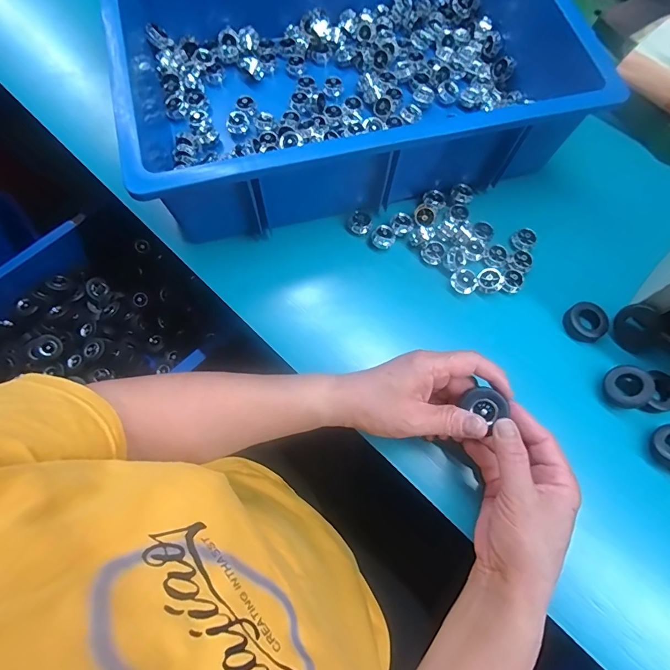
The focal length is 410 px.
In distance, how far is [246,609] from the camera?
21.4 centimetres

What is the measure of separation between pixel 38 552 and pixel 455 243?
0.398 m

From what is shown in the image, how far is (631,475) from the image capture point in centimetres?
36.1

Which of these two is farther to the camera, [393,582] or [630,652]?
[393,582]

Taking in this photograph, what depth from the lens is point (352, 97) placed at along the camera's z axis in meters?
0.472

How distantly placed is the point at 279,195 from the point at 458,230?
18.8cm

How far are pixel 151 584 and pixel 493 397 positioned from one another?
25.5 centimetres

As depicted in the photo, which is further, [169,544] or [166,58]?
[166,58]

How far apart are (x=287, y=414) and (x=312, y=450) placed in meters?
0.292

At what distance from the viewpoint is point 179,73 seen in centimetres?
48.0

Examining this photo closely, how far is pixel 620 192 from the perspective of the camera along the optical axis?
520 millimetres

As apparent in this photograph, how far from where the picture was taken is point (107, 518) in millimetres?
203

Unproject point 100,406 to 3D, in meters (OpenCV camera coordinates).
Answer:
(-0.174, 0.053, 0.300)

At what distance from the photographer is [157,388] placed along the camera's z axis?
0.324 meters

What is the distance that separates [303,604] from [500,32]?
642mm

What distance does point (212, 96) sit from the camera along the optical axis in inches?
19.05

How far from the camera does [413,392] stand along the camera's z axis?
1.016 ft

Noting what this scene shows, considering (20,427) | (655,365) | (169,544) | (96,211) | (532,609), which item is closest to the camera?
(169,544)

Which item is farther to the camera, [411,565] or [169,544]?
[411,565]

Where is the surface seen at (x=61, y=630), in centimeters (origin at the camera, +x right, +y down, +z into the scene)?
(-10.5, 11.3, 15.5)

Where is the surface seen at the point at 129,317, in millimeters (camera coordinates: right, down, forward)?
(-313, -26, 615)

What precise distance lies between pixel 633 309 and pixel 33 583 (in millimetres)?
490

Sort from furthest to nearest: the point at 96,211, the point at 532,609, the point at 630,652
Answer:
1. the point at 96,211
2. the point at 630,652
3. the point at 532,609
